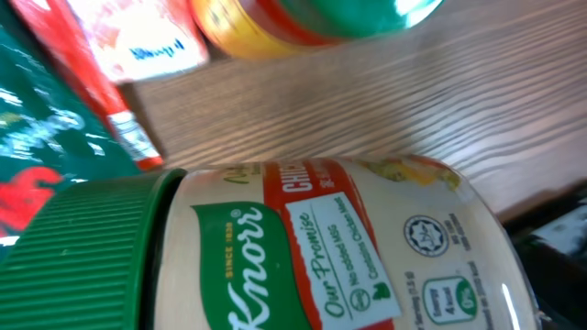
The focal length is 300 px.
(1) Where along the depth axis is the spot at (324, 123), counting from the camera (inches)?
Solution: 9 in
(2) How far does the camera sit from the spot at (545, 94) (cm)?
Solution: 29 cm
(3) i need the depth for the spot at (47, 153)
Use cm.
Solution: 17 cm
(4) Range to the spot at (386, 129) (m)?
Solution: 0.25 m
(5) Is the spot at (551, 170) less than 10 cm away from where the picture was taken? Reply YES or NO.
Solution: NO
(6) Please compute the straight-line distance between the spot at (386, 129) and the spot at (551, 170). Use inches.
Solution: 9 in
